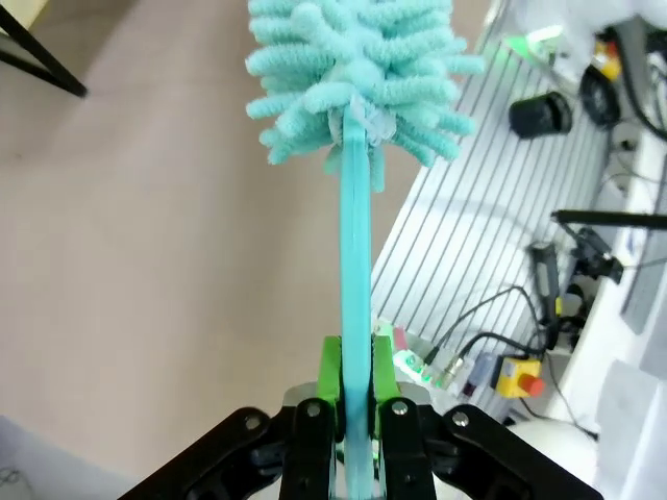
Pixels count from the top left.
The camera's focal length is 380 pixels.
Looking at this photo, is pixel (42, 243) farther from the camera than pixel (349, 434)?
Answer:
Yes
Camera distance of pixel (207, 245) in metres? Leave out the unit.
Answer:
0.379
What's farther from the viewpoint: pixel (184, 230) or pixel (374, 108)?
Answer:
pixel (184, 230)
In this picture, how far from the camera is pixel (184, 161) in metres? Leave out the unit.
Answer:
0.361
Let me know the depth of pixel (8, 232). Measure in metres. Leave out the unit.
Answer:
0.306
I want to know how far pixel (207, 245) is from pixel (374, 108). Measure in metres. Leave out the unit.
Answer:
0.298
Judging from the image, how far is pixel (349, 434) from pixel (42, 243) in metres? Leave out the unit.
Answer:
0.388
